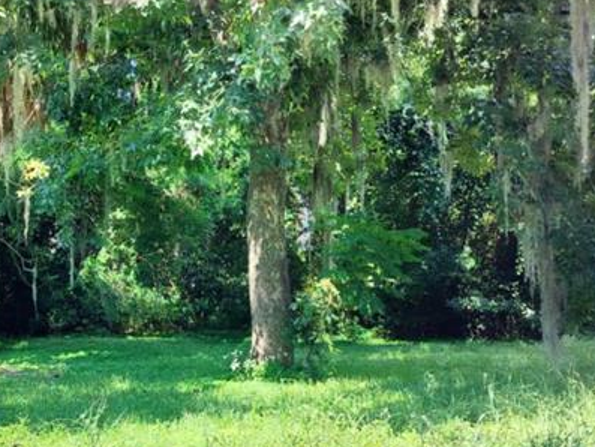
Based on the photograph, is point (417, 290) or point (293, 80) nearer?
point (293, 80)

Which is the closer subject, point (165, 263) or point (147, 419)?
point (147, 419)

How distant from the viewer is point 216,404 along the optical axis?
700cm

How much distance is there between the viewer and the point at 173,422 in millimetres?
6124

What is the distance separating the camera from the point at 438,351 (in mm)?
12466

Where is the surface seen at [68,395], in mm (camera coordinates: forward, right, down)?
(7432, -2106, 1593)

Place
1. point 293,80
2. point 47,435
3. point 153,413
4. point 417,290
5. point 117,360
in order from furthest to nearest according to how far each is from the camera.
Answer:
point 417,290
point 117,360
point 293,80
point 153,413
point 47,435

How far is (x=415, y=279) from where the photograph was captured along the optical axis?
15.9m

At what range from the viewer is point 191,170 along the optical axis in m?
8.90

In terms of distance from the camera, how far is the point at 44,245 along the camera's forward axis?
49.4 ft

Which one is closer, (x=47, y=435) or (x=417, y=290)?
(x=47, y=435)

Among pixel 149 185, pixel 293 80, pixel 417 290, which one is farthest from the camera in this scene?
pixel 417 290

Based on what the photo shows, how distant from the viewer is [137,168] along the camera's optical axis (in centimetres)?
953

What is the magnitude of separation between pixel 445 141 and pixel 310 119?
1882 millimetres

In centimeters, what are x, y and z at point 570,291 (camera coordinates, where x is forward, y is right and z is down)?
(1396, 404, 107)

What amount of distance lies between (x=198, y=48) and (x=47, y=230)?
749 cm

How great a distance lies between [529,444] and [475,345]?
9310 mm

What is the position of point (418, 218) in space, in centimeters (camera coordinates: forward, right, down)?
(1654, 217, -8)

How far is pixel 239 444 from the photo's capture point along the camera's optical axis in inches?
206

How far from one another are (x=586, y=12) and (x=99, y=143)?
514 centimetres

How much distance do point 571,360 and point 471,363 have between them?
138 cm

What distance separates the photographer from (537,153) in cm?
983

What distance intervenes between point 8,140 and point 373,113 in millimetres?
4755
